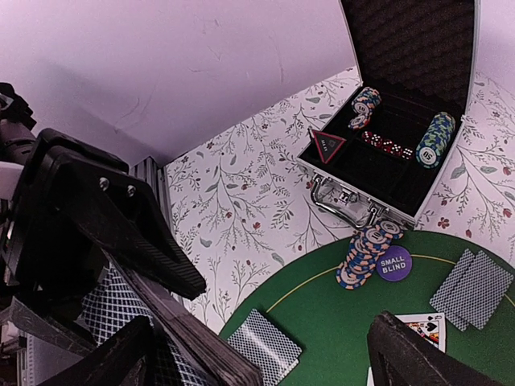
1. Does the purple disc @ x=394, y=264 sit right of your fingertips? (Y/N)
Y
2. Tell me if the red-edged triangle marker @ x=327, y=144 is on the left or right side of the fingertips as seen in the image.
right
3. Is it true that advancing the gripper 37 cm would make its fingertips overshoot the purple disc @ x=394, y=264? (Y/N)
Y
